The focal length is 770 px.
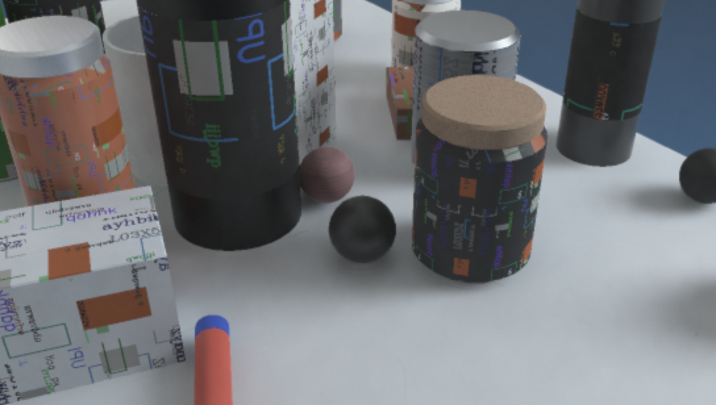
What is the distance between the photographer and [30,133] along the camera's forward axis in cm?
41.2

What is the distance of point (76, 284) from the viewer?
37.4 centimetres

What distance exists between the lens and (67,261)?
37.9cm

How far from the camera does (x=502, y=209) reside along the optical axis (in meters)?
0.439

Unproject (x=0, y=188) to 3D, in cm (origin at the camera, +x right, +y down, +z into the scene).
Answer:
(-26.1, -1.0, 57.2)

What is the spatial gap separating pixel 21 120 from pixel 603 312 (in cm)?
34.1

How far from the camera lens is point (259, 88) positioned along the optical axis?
1.486ft

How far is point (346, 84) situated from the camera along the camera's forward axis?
2.371ft

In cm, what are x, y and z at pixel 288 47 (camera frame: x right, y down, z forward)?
(-4.1, -9.3, 46.5)

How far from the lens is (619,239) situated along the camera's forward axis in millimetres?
512

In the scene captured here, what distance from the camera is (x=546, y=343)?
429mm

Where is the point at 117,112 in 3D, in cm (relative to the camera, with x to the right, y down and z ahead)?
(-13.5, -5.1, 44.0)

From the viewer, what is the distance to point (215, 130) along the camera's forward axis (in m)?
0.457

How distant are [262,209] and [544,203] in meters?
0.203
